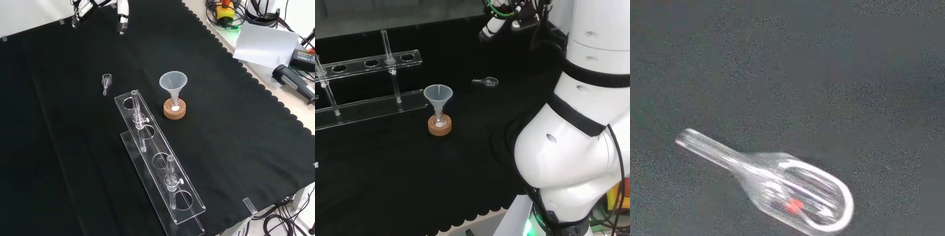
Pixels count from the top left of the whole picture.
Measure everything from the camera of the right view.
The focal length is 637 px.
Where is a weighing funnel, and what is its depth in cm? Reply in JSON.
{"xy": [786, 189], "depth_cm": 37.6}
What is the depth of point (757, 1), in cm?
44.0
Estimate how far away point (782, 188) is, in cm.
37.6
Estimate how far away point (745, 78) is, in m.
0.410
